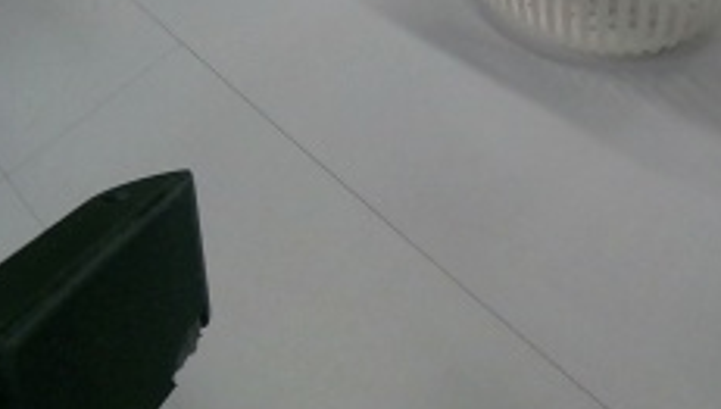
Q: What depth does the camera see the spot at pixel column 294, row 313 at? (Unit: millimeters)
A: That's 241 millimeters.
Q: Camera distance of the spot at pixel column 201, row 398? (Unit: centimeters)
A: It's 23.6 centimeters away.
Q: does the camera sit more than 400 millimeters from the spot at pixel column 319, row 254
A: Nope
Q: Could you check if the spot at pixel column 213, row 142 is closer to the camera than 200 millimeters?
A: Nope
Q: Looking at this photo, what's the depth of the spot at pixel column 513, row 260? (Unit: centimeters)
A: About 22.7 centimeters from the camera.
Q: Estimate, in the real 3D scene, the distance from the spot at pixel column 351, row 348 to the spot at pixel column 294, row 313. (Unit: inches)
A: About 1.0 inches.
